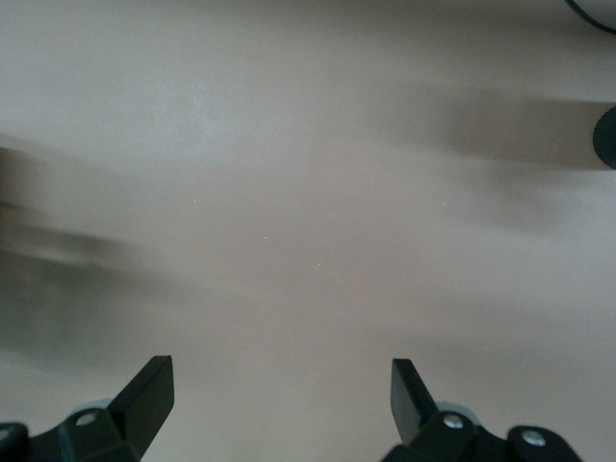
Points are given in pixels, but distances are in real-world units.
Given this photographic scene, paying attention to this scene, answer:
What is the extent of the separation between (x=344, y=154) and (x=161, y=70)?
12.63 inches

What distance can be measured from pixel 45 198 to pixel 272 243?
1.319 feet

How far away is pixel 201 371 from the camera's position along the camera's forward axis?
0.64 meters

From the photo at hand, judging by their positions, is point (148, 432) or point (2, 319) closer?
point (148, 432)

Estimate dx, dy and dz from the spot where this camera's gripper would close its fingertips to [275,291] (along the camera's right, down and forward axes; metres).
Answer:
(-0.046, 0.036, 0.446)

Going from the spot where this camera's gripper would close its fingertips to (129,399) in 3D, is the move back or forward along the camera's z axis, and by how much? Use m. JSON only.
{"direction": "back", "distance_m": 0.047}

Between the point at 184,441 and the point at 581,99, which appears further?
the point at 184,441

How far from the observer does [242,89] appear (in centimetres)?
58.0

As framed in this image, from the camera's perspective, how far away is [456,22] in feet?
1.77

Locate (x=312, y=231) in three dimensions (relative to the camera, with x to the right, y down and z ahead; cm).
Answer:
(0.3, -0.2, 59.3)

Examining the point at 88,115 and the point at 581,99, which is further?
the point at 88,115

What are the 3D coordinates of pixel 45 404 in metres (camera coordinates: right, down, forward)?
(-0.486, 0.316, 0.678)

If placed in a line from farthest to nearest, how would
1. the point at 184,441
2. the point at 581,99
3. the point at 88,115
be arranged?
1. the point at 184,441
2. the point at 88,115
3. the point at 581,99

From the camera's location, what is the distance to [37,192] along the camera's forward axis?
2.076 feet

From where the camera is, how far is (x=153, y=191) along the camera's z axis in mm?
612

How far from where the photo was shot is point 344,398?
0.62 metres

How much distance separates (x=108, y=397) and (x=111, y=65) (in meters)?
0.57

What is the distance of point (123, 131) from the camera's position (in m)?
0.61

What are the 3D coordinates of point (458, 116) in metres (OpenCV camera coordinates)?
(0.221, -0.172, 0.553)

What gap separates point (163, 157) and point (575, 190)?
638mm

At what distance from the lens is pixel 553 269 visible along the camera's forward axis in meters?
0.56

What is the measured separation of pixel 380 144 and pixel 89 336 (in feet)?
1.96

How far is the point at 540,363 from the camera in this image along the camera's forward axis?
58.0 centimetres

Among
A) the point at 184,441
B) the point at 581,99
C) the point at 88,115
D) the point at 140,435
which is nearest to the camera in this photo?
the point at 140,435

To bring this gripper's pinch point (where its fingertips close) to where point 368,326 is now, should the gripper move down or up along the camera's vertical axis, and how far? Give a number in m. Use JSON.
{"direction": "down", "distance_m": 0.092}

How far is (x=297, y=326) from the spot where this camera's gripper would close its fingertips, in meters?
0.46

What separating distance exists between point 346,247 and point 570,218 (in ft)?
1.10
